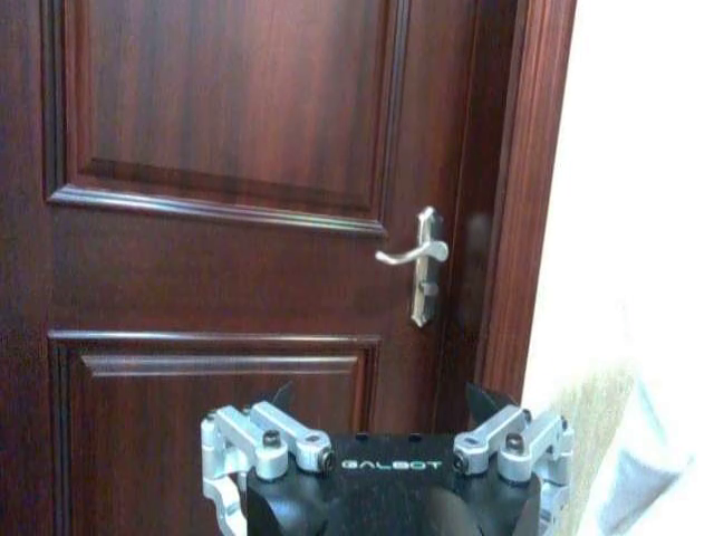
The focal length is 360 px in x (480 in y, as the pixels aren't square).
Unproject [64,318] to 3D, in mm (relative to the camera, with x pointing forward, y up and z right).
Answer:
(456, -45, -381)

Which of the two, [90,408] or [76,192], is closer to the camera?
[76,192]

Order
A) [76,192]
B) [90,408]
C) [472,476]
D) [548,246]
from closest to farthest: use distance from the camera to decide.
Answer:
[472,476]
[76,192]
[90,408]
[548,246]

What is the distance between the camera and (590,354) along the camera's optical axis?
1.997ft

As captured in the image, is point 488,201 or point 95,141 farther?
point 488,201

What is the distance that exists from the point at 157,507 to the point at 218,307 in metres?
0.244

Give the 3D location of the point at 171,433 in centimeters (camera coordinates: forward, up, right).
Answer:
(51.5, -17.5, -27.5)

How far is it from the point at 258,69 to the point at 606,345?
2.128 feet

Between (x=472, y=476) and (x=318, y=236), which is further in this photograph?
(x=318, y=236)

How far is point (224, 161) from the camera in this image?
0.489 meters

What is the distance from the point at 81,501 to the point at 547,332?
70.9 cm

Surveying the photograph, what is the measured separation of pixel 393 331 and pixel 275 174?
262 millimetres

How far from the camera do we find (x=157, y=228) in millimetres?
473

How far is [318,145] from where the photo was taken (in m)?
0.524

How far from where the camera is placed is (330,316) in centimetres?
56.1

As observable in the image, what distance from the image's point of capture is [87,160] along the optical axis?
442mm

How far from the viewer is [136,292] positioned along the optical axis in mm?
475

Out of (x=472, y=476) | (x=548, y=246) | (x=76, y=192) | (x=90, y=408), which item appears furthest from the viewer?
(x=548, y=246)

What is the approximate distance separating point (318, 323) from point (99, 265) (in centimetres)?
29.4

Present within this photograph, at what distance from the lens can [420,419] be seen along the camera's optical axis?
638mm

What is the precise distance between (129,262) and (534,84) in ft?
1.864

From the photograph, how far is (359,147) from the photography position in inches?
21.33

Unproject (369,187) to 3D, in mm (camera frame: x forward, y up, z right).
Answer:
(554, 97, 11)
